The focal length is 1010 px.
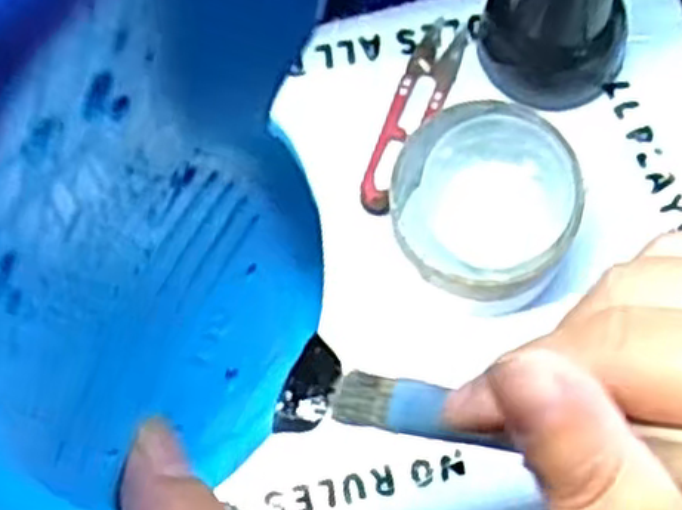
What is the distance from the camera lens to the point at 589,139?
1.602ft

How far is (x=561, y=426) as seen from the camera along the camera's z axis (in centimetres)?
17.9

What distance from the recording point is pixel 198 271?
216 millimetres

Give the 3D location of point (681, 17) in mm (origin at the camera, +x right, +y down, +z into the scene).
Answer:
(168, -117, 501)

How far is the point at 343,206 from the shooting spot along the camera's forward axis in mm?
475

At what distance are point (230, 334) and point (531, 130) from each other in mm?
238

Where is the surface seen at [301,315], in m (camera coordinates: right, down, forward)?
(-0.011, 0.017, 0.272)

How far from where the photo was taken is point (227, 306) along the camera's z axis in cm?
23.9

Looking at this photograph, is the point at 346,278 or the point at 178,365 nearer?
the point at 178,365

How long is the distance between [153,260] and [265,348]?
81 mm

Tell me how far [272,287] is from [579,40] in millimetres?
264

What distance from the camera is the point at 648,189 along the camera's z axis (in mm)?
480

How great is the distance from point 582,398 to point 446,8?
0.362 m

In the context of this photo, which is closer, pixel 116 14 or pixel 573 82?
pixel 116 14

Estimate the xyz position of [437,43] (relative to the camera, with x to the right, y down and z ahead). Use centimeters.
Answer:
(4.7, -10.2, 50.2)

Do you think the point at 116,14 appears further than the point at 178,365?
No

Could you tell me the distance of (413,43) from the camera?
50.4cm

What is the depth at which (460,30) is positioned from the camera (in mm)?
503

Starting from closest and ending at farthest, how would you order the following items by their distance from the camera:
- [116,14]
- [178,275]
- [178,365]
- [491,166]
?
[116,14] → [178,275] → [178,365] → [491,166]

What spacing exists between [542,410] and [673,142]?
1.121 feet

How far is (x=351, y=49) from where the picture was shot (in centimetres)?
50.3

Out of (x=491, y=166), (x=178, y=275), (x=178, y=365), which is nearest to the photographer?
(x=178, y=275)

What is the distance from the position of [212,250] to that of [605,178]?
0.309 m
